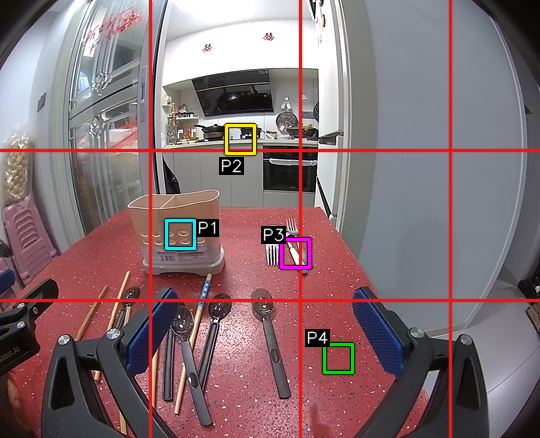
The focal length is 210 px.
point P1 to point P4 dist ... 10.9 inches.
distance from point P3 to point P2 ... 78.6 inches.
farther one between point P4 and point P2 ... Point P2.
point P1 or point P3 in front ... Point P1.
